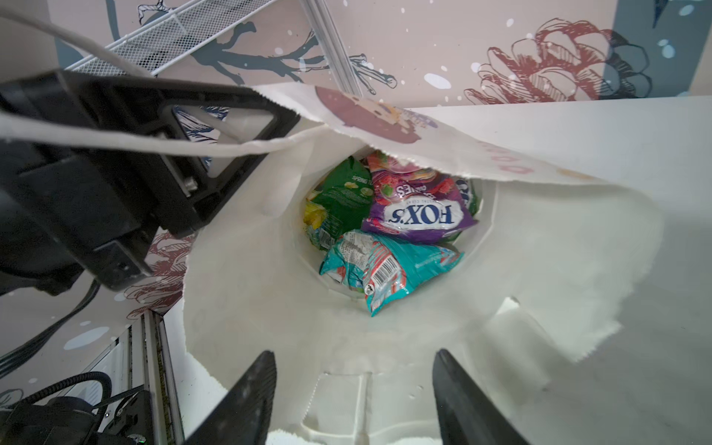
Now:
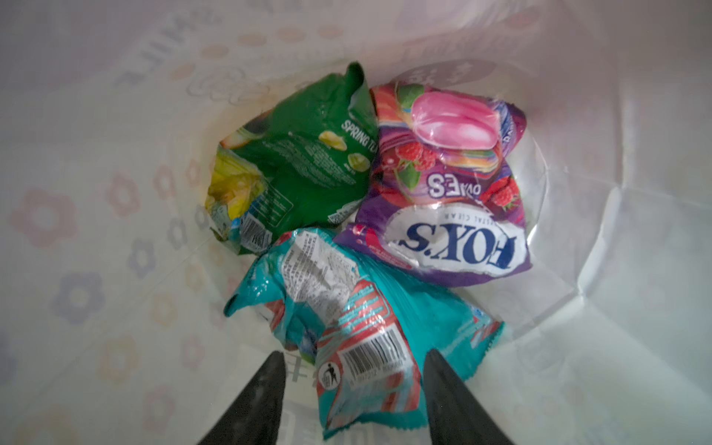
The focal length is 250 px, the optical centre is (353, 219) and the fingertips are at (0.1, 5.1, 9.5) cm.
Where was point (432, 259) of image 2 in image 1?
[405, 224]
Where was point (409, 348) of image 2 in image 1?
[398, 263]
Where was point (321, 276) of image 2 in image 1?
[360, 250]
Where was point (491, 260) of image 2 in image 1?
[442, 220]
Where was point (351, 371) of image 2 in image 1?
[378, 284]
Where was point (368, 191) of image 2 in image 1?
[372, 202]
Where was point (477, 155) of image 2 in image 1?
[421, 172]
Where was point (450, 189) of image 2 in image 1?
[406, 191]
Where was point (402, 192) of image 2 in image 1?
[385, 198]
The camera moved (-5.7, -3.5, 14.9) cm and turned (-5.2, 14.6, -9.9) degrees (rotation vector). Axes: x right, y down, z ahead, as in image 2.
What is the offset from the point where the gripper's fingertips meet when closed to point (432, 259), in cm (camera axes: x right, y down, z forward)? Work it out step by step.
Match in image 1: (405, 224)
Lens distortion: small
Corrected for the turn = (405, 224) rotated by (5.2, -14.6, 9.9) degrees = (341, 205)
Parallax in x = 341 − 432 = -91 px
Pixels from centre = 341 − 353 = -12 px
Depth = (focal length × move right − pixels from centre × move ahead) ÷ parallax = (250 × (-5.7) − (-12) × 14.9) ÷ (-91) = (-1425 − (-178.8)) ÷ (-91) = -1246.2 ÷ (-91) = 13.7 cm
Right of the camera ≈ 4.3 cm
Down from the camera ≈ 2.0 cm
Offset = (right, down, depth) − fingertips = (4.3, 2.0, 13.7) − (0.1, 5.1, 9.5) = (4.2, -3.1, 4.2) cm
Would the fingertips close on that exact spot? no
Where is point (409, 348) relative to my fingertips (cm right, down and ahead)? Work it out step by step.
Match in image 1: (398, 263)
Lens distortion: small
Corrected for the turn = (398, 263) rotated by (5.2, -14.6, 9.9) degrees = (328, 241)
Parallax in y = 241 − 348 = -107 px
Pixels from centre = 241 − 219 = 22 px
Depth = (focal length × move down − pixels from centre × move ahead) ÷ parallax = (250 × (-3.5) − 22 × 14.9) ÷ (-107) = (-875 − 327.8) ÷ (-107) = -1202.8 ÷ (-107) = 11.2 cm
Right of the camera ≈ 2.5 cm
Down from the camera ≈ 5.4 cm
Offset = (right, down, depth) − fingertips = (2.5, 5.4, 11.2) − (0.1, 5.1, 9.5) = (2.4, 0.3, 1.7) cm
Would the fingertips close on that exact spot? maybe
